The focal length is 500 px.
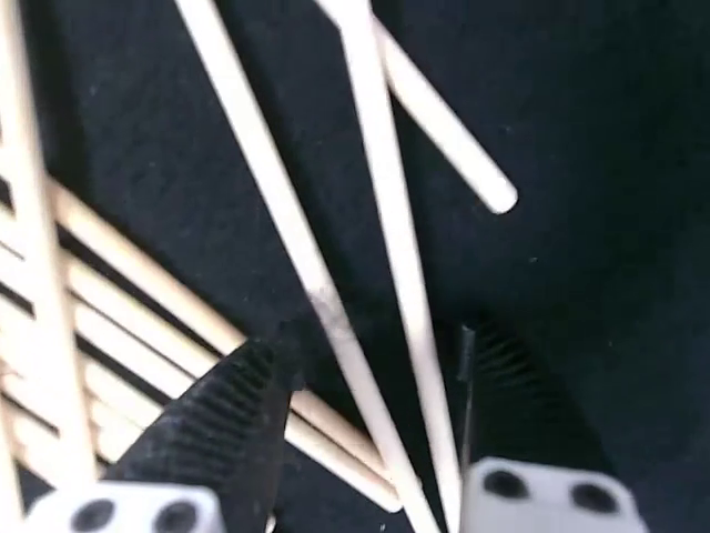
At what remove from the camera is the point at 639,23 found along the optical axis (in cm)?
9.4

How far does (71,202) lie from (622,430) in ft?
0.462

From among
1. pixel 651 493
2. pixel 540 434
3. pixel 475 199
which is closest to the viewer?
pixel 540 434

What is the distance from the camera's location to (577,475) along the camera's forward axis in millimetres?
75

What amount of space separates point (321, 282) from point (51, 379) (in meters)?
0.067

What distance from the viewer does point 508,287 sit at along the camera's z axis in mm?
114

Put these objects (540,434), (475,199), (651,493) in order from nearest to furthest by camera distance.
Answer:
(540,434) → (475,199) → (651,493)

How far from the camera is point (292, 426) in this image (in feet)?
0.412

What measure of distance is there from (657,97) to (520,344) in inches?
2.22

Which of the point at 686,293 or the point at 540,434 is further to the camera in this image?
the point at 686,293

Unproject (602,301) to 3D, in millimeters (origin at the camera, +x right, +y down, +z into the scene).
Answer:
(58, 10, 116)

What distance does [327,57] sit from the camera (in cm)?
9.5

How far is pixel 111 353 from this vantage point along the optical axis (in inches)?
4.62

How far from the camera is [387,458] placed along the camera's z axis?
0.129 meters

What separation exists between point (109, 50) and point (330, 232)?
54mm

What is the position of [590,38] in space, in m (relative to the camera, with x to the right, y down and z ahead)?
(0.045, -0.041, 0.095)

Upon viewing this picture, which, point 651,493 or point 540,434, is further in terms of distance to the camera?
point 651,493

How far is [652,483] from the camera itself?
137 mm

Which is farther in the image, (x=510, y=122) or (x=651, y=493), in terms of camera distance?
(x=651, y=493)

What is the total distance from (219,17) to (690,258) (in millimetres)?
110

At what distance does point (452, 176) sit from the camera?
104 millimetres

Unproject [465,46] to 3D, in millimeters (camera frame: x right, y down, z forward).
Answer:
(22, -40, 95)

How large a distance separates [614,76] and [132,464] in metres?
0.111
